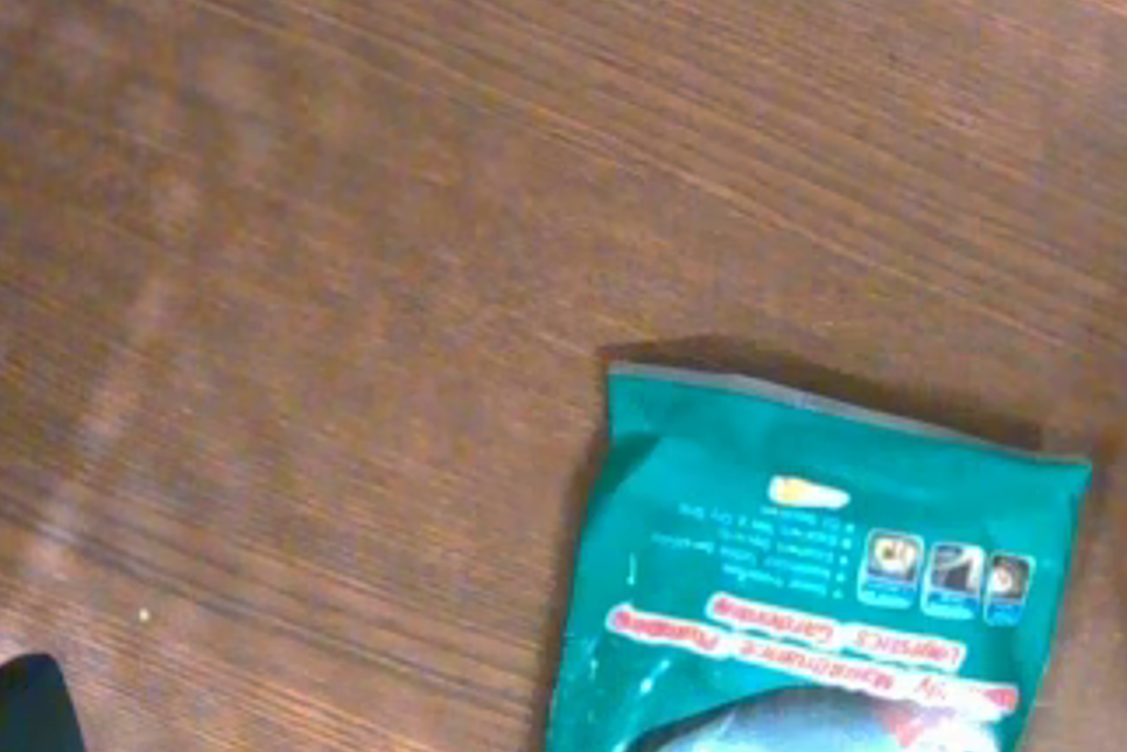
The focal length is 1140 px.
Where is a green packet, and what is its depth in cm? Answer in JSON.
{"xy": [827, 543], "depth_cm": 31.2}
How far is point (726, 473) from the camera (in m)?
0.316
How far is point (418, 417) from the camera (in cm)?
33.4
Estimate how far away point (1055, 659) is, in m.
0.337
